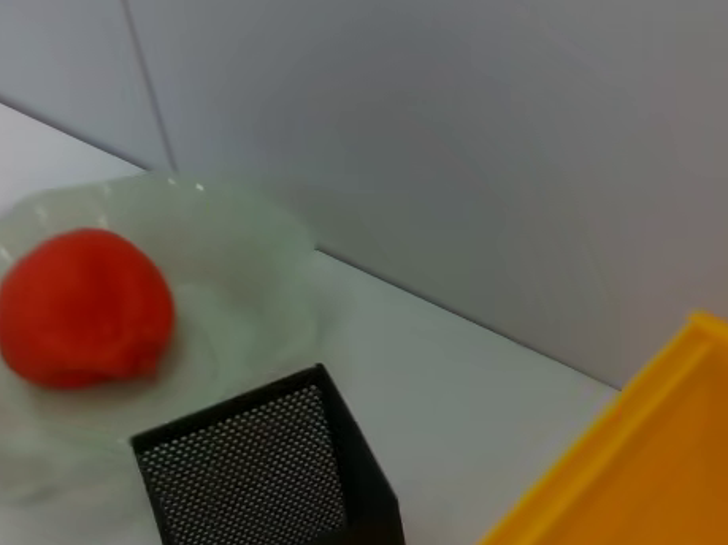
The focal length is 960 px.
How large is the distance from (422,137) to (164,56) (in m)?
0.19

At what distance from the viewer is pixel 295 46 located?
1.586 feet

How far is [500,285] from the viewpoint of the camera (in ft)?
1.58

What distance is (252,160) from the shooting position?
57.1 centimetres

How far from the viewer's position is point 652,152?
0.37m

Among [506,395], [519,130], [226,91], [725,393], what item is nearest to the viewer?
[725,393]

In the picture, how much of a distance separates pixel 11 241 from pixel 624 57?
34.6 centimetres

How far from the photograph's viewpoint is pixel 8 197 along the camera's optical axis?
2.166ft

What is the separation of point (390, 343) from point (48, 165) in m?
0.31

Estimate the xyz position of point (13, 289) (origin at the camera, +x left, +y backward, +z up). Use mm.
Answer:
(169, -482, -8)

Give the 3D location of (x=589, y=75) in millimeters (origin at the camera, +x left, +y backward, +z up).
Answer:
(-88, -372, 77)

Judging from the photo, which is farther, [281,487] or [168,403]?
[168,403]

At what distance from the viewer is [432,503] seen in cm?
42.9

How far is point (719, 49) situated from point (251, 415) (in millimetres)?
208

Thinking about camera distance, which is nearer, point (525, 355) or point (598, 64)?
point (598, 64)

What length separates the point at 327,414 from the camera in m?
0.35

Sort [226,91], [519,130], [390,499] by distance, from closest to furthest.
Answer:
[390,499] → [519,130] → [226,91]

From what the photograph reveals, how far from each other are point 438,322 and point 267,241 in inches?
4.02

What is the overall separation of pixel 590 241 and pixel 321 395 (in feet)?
0.48

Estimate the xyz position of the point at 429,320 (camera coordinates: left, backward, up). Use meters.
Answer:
(-0.035, -0.519, -0.026)

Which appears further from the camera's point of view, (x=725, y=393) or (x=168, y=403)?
(x=168, y=403)

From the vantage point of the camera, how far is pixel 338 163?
0.52 metres

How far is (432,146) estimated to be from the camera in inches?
17.98
